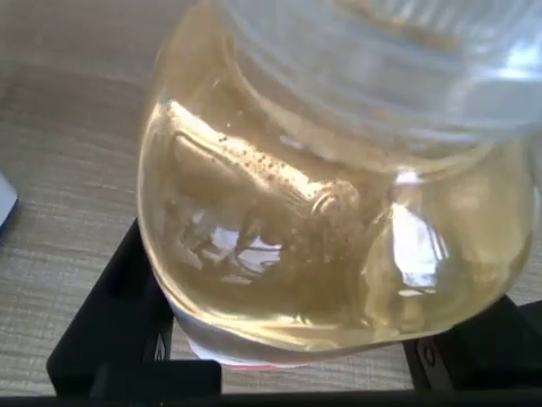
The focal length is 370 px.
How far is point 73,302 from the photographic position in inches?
5.89

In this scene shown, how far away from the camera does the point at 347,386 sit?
6.73 inches

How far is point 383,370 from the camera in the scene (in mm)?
179

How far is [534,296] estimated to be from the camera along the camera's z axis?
0.713 ft

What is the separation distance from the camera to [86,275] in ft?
0.514

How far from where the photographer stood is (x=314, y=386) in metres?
0.168

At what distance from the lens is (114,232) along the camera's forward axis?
0.170 meters
